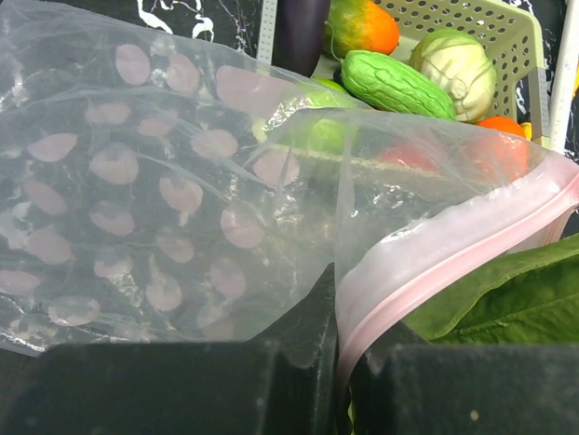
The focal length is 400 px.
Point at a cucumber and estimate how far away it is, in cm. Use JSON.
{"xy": [381, 79], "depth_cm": 34.1}
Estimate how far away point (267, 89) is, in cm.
35.1
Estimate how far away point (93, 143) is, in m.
0.325
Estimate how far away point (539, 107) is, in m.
0.421
